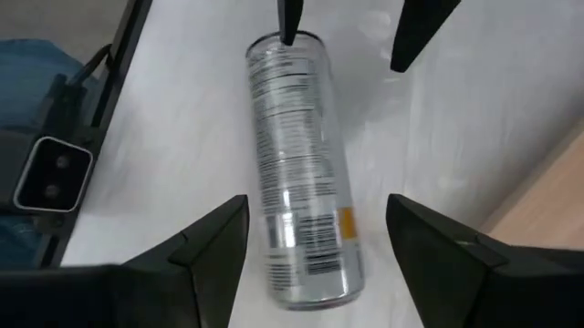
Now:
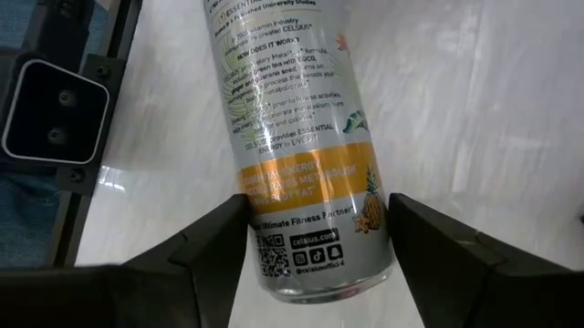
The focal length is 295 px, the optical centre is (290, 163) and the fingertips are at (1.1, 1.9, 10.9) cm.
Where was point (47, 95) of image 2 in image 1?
[49, 161]
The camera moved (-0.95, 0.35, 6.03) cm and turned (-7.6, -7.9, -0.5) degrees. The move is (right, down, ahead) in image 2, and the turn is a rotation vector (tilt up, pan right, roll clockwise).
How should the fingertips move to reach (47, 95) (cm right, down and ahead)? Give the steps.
In image 1: (49, 161)
Lens distortion: small
With the camera's turn undone = (49, 161) rotated by (7.6, 7.9, 0.5) degrees = (109, 122)
Parallax in x = 109 - 47 = 62 px
Pixels from centre = 109 - 290 = -181 px
Depth = (focal length × move right - pixels from centre × move ahead) / parallax = (295 × (-0.95) - (-181) × 6.03) / 62 = (-280.25 - (-1091.43)) / 62 = 811.18 / 62 = 13.1 cm
Right of the camera = (x - centre x) × depth / focal length = (47 - 290) × 13.1 / 295 = -10.8 cm
Down from the camera = (y - centre y) × depth / focal length = (95 - 163) × 13.1 / 295 = -3.0 cm
From the fingertips = (right, down, depth) - fingertips = (-10.8, -3.0, 13.1) - (1.1, 1.9, 10.9) = (-11.9, -4.9, 2.2) cm
Between the fingers? no
